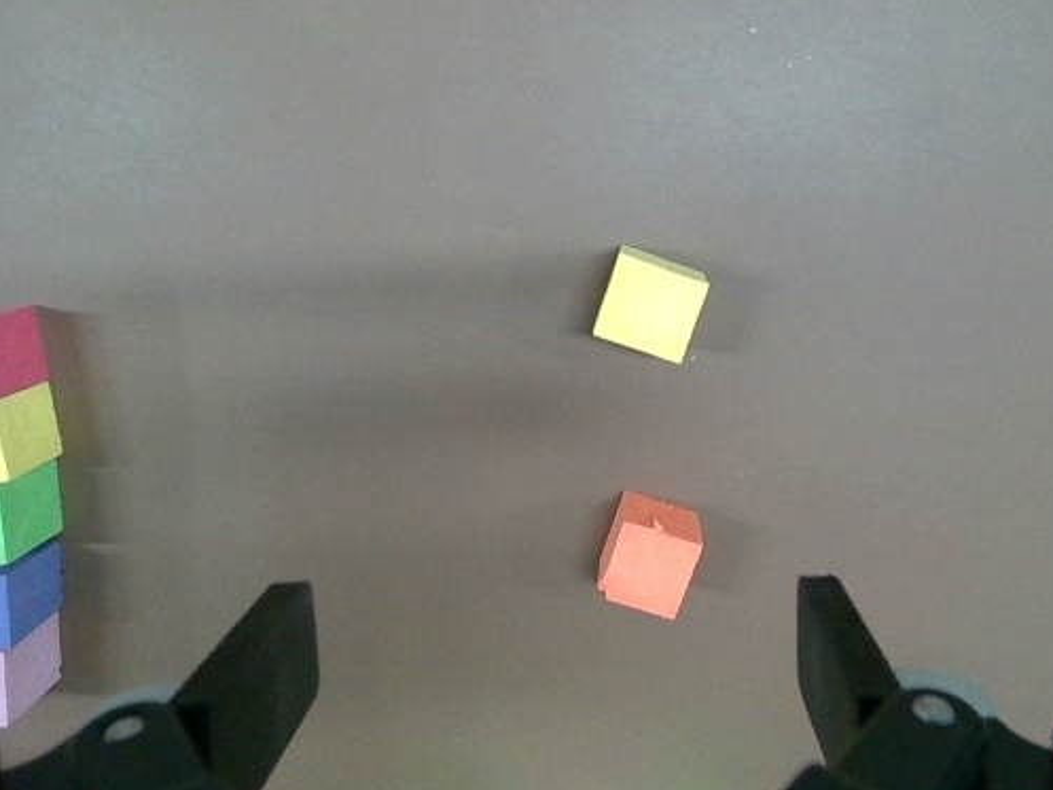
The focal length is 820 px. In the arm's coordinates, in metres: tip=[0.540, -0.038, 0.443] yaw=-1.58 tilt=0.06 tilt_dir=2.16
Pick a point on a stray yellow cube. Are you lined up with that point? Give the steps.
Stray yellow cube: pixel (653, 299)
Going straight down, the gripper lands at: (620, 294)
Error right in the picture: about 0.022 m
Error up in the picture: about -0.004 m
Picture right, in the arm's axes = (cos(yaw), sin(yaw)) = (cos(-1.58), sin(-1.58)) = (-0.009, -1.000)
Picture up, in the arm's axes = (-sin(yaw), cos(yaw)) = (1.000, -0.009)
Move = error right * picture right + error up * picture up = 0.022 * (-0.009, -1.000) + (-0.004) * (1.000, -0.009) = (-0.004, -0.022) m
Goal = tip + move = (0.540, -0.038) + (-0.004, -0.022) = (0.536, -0.060) m
Length of the move = sqrt((-0.004)^2 + (-0.022)^2) = 0.022 m
Lined up (within 0.02 m)? 0.022 >= 0.02, so no
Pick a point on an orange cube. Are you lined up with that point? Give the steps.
Orange cube: pixel (653, 547)
Going straight down, the gripper lands at: (620, 294)
Error right in the picture: about 0.022 m
Error up in the picture: about -0.180 m
Picture right, in the arm's axes = (cos(yaw), sin(yaw)) = (cos(-1.58), sin(-1.58)) = (-0.009, -1.000)
Picture up, in the arm's axes = (-sin(yaw), cos(yaw)) = (1.000, -0.009)
Move = error right * picture right + error up * picture up = 0.022 * (-0.009, -1.000) + (-0.180) * (1.000, -0.009) = (-0.180, -0.020) m
Goal = tip + move = (0.540, -0.038) + (-0.180, -0.020) = (0.360, -0.058) m
Length of the move = sqrt((-0.180)^2 + (-0.020)^2) = 0.181 m
Lined up (within 0.02 m)? 0.181 >= 0.02, so no
